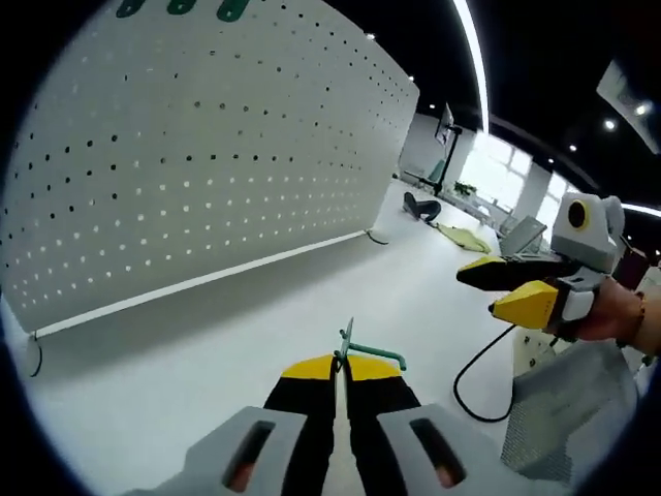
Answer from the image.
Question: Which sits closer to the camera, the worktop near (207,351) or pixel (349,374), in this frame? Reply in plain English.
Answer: The worktop near (207,351) and pixel (349,374) differ in depth, and the closer of them is pixel (349,374).

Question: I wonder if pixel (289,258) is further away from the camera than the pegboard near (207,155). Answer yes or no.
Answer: yes

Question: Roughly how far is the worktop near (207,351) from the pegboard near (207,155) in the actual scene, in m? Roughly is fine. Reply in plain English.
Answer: The 3D distance between the worktop near (207,351) and the pegboard near (207,155) comes to 0.19m.

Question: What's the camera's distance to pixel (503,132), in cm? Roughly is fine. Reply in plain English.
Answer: The depth of pixel (503,132) is 355cm.

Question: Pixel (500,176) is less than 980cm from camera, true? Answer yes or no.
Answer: yes

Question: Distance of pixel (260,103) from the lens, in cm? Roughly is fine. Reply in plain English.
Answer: From the lens, pixel (260,103) is about 18cm away.

